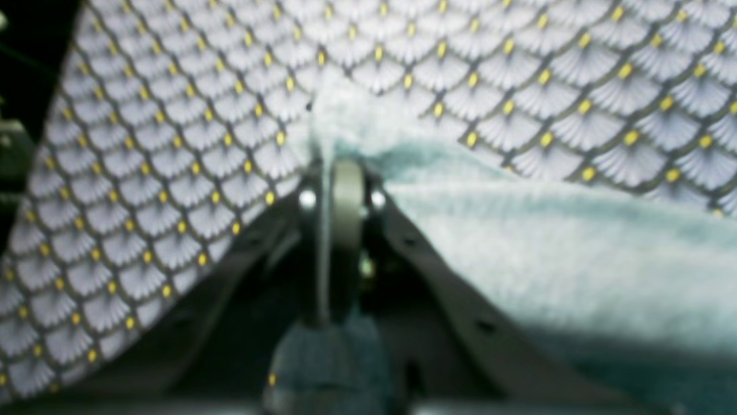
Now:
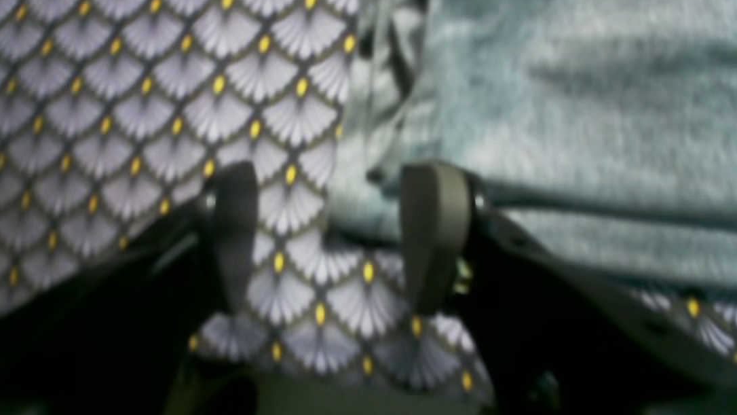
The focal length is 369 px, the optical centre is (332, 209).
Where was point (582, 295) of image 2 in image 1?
on the gripper
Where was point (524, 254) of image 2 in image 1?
on the gripper
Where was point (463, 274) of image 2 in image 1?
on the gripper
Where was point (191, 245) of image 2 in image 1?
on the gripper
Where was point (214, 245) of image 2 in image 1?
on the gripper
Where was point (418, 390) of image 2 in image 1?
out of view
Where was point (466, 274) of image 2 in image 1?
on the gripper
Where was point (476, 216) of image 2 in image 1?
on the gripper
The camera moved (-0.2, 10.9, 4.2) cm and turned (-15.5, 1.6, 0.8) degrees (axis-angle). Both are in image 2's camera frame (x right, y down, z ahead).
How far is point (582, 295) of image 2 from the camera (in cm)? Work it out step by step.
Same point in image 1: it moves with the camera, so can't triangulate
Estimated depth ~ 5.9 cm
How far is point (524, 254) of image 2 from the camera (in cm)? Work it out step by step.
Same point in image 1: it moves with the camera, so can't triangulate
Estimated depth ~ 7.2 cm
